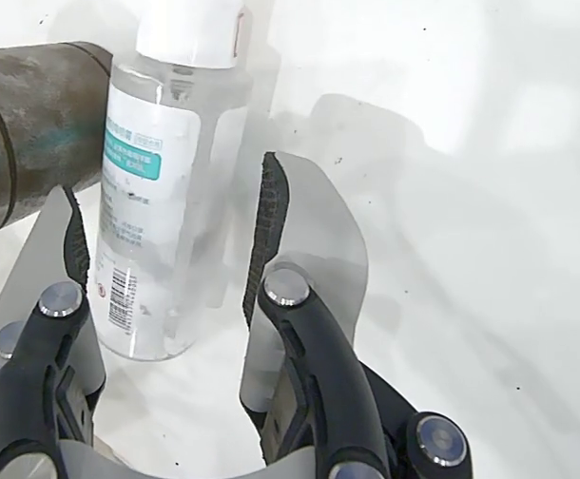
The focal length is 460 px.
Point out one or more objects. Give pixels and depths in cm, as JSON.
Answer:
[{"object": "metal cylinder", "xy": [6, 120], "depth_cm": 10.4}, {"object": "spray bottle", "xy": [171, 140], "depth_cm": 10.9}]

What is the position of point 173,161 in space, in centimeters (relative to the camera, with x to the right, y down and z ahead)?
(-3.0, -1.9, 11.2)

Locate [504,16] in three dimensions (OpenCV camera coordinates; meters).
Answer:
(0.049, -0.052, 0.108)

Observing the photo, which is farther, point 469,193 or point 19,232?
point 19,232

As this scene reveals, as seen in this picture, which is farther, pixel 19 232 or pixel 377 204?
pixel 19 232

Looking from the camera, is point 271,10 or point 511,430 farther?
point 511,430

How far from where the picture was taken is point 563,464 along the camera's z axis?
155mm

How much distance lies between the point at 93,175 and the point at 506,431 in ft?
0.50

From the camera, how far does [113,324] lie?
138mm

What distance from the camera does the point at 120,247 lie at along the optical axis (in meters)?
0.12

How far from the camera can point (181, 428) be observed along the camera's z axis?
0.710ft

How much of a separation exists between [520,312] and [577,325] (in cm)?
1.4

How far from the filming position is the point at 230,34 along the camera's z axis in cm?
10.9

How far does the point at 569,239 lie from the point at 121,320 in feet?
0.41

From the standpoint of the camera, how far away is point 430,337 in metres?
0.15

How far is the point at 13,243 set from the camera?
20.7cm

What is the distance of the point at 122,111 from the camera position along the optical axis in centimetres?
10.7

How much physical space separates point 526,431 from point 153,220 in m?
0.13
